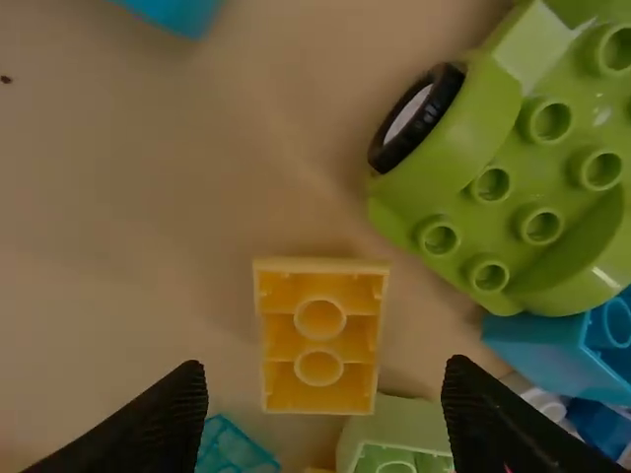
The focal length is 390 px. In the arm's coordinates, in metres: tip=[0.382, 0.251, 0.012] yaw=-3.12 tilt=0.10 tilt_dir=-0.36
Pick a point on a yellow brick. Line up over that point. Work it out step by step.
Yellow brick: pixel (319, 338)
Going straight down, the gripper lands at: (328, 357)
Error right in the picture ≈ -0.002 m
Error up in the picture ≈ 0.006 m
Picture right, in the arm's axes = (cos(yaw), sin(yaw)) = (cos(-3.12), sin(-3.12)) = (-1.000, -0.022)
Picture up, in the arm's axes = (-sin(yaw), cos(yaw)) = (0.022, -1.000)
Move = error right · picture right + error up · picture up = -0.002 · (-1.000, -0.022) + 0.006 · (0.022, -1.000) = (0.002, -0.006) m
New position = tip + move = (0.382, 0.251) + (0.002, -0.006) = (0.384, 0.245) m
Length of the move = √(0.002² + (-0.006)²) = 0.006 m
Lined up before the move (within 0.02 m)? 0.006 < 0.02, so yes
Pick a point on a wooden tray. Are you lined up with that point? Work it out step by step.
Wooden tray: pixel (128, 197)
Going straight down, the gripper lands at: (328, 357)
Error right in the picture ≈ -0.058 m
Error up in the picture ≈ 0.037 m
Picture right, in the arm's axes = (cos(yaw), sin(yaw)) = (cos(-3.12), sin(-3.12)) = (-1.000, -0.022)
Picture up, in the arm's axes = (-sin(yaw), cos(yaw)) = (0.022, -1.000)
Move = error right · picture right + error up · picture up = -0.058 · (-1.000, -0.022) + 0.037 · (0.022, -1.000) = (0.059, -0.036) m
New position = tip + move = (0.382, 0.251) + (0.059, -0.036) = (0.441, 0.215) m
Length of the move = √(0.059² + (-0.036)²) = 0.069 m
Lined up (within 0.02 m)? 0.069 ≥ 0.02, so no
